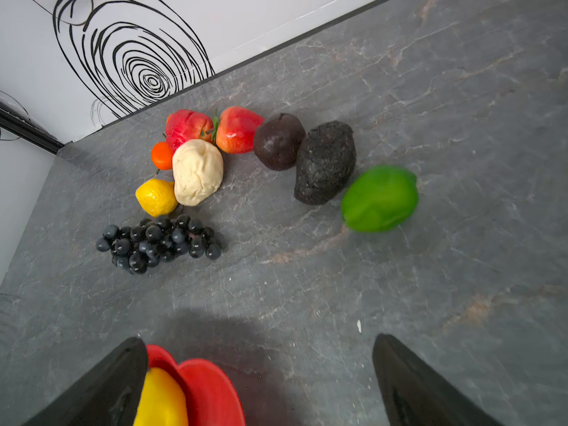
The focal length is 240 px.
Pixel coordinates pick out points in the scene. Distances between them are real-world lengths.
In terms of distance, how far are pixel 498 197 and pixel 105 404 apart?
283 millimetres

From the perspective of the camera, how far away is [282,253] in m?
0.267

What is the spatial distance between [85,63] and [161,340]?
55.1 centimetres

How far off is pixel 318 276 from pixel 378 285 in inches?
2.12

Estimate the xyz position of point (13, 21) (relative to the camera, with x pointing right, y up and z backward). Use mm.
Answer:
(-508, 336, -392)

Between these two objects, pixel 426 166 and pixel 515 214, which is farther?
pixel 426 166

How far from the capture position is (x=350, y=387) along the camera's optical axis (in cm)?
20.4

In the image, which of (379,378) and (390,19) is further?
(390,19)

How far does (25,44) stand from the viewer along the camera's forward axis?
0.428 meters

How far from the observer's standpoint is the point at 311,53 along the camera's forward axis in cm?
36.2

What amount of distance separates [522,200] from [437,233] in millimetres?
63

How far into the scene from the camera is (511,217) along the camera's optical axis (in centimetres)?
20.9

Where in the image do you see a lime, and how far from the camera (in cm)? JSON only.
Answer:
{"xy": [380, 199], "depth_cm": 20.3}

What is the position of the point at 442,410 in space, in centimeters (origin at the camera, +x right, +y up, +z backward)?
(4.1, -4.8, -6.7)

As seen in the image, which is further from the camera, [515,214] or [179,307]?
[179,307]

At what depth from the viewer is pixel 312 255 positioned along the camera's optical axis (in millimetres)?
254

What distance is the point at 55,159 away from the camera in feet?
1.984

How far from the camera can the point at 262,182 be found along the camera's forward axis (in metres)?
0.312
